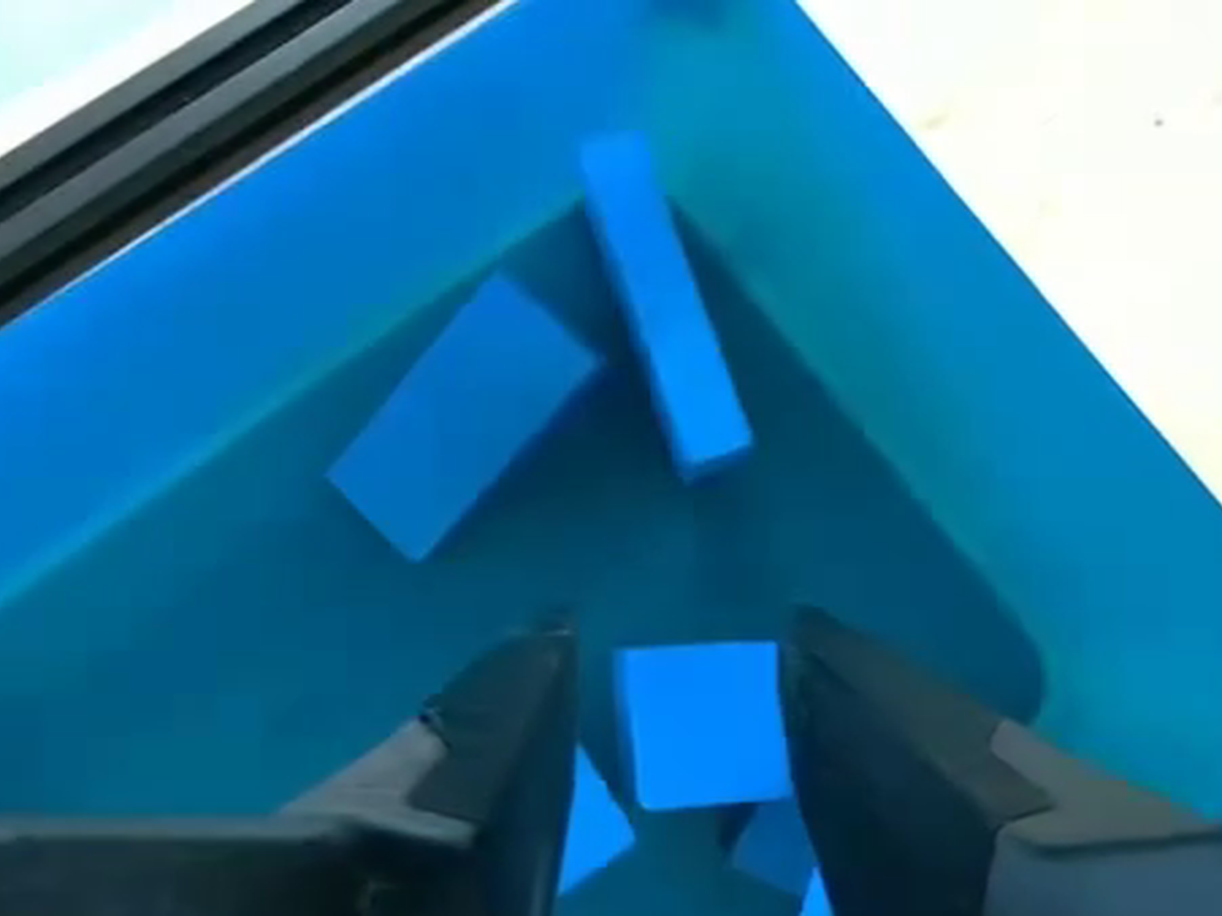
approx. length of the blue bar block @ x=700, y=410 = 0.08 m.
